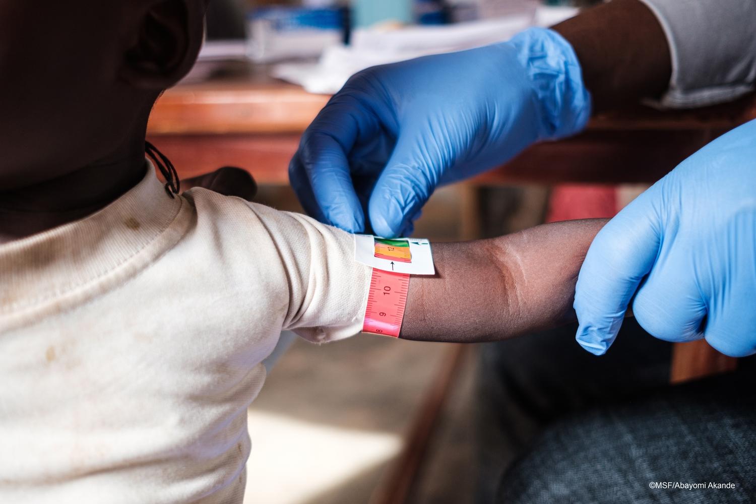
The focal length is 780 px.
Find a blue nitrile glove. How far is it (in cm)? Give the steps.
Position in the image: (434, 128)
Edges: (296, 189), (577, 62)
Size in the image = √((577 − 296)² + (189 − 62)²) = 308 px
Actual size ≈ 14.9 cm
Distance from the camera = focal length × actual size ÷ size in the image = 780 × 14.9 ÷ 308 = 37.7 cm
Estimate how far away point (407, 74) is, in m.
0.383
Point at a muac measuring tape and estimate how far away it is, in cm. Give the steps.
Position in the image: (391, 278)
Edges: (379, 334), (398, 239)
Size in the image = √((398 − 379)² + (334 − 239)²) = 97 px
Actual size ≈ 3.6 cm
Distance from the camera = focal length × actual size ÷ size in the image = 780 × 3.6 ÷ 97 = 28.9 cm
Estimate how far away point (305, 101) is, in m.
0.455
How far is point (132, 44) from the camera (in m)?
0.257
